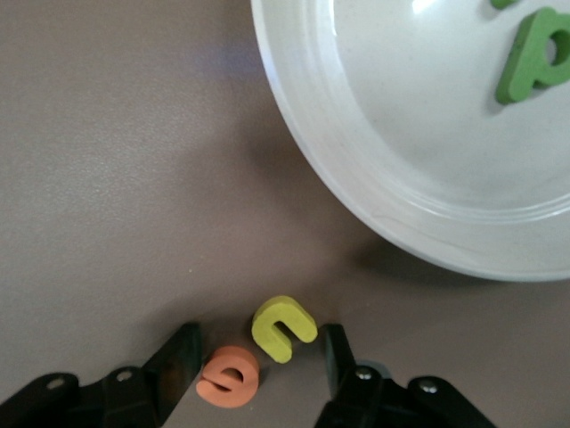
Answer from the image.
Input: Give me the difference in range between the point at column 247, row 221 and the point at column 286, row 21, the first being farther. Answer in millimetres. Number only.
Output: 30
Input: Which one is less deep in the scene, the beige plate @ column 356, row 192 or the point at column 334, row 292?
Output: beige plate @ column 356, row 192
Input: If I'm looking through this camera, how far away is the point at column 262, row 392? Answer in millimetres. Number only.
Output: 158
Input: The point at column 290, row 309 and the point at column 258, row 25: which one is nearer to the camera?
Output: point at column 258, row 25
Input: How much distance separates the camera from the point at column 272, row 113? Answer in millimetres. Number only.
Output: 135
